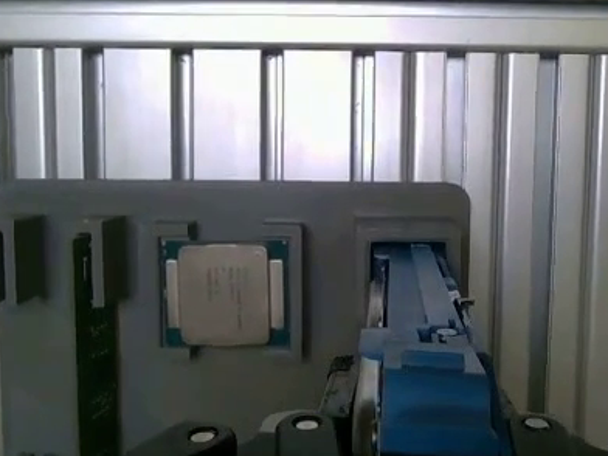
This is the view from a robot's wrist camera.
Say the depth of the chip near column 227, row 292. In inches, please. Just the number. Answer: 9.9
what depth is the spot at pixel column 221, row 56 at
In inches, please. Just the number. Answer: 10.4
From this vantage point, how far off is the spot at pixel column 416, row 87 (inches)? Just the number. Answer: 10.1
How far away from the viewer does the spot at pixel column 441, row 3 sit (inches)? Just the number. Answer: 9.9
